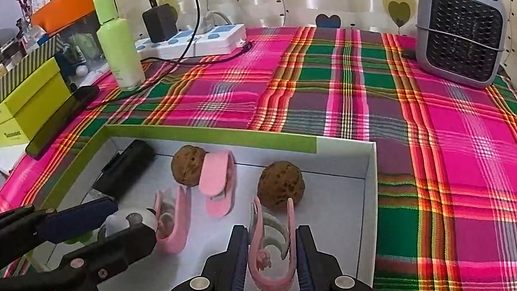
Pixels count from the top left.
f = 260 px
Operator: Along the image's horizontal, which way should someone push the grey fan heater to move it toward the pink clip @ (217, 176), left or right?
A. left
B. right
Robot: A.
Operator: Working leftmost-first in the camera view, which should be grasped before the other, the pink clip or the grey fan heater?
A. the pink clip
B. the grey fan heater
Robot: A.
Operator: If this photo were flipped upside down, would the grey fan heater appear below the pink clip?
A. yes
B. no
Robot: A.
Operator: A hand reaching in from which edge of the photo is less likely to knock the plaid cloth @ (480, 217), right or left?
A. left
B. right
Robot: A.
